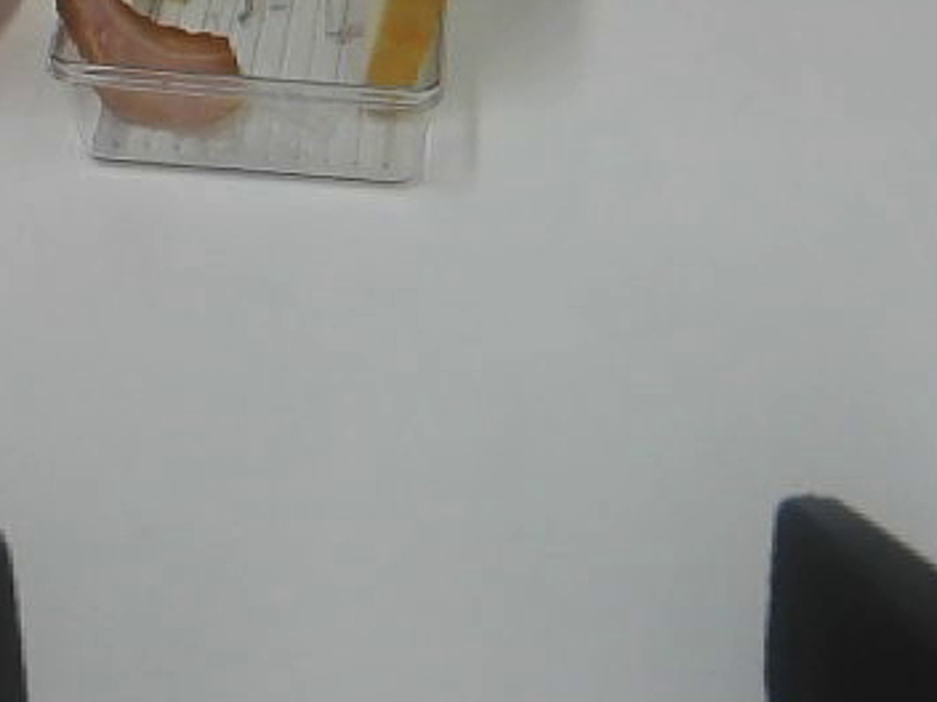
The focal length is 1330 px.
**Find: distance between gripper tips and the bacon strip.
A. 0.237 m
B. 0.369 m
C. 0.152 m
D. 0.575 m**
B

